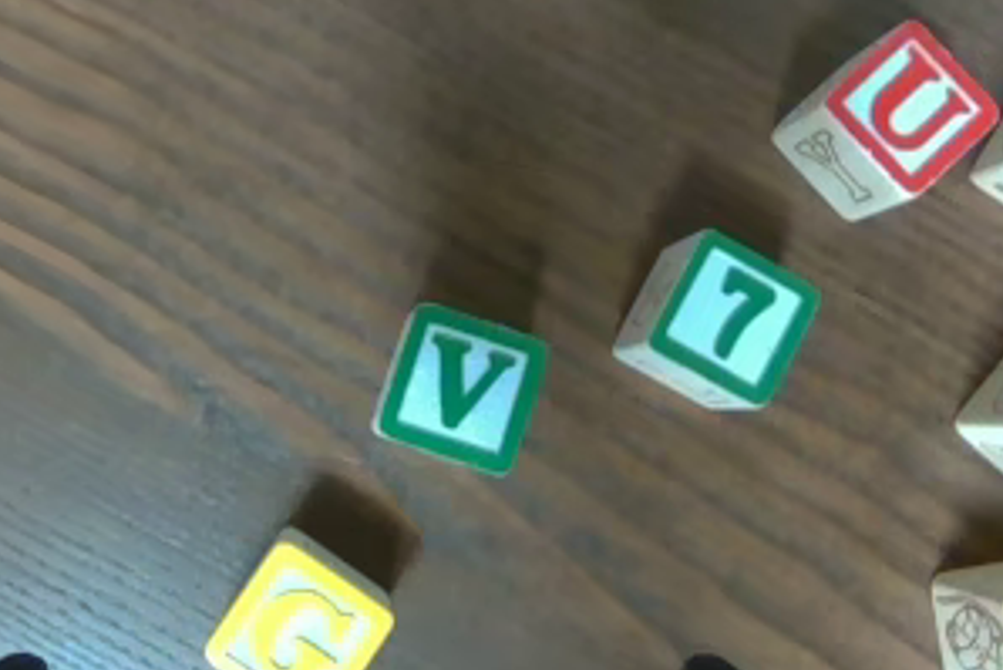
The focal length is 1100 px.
Q1. What does the green-edged cube located at (466, 368) measure across? Tell me briefly.
A1. Maybe 3.1 centimeters.

Q2. Say how far the yellow cube located at (311, 621) is from the green-edged cube located at (466, 368). Answer in a sentence.
A2. The distance is about 6.2 centimeters.

Q3. Tell me the distance between the camera and the green-edged cube located at (466, 368). Answer in a sentence.
A3. It's about 23.3 centimeters away.

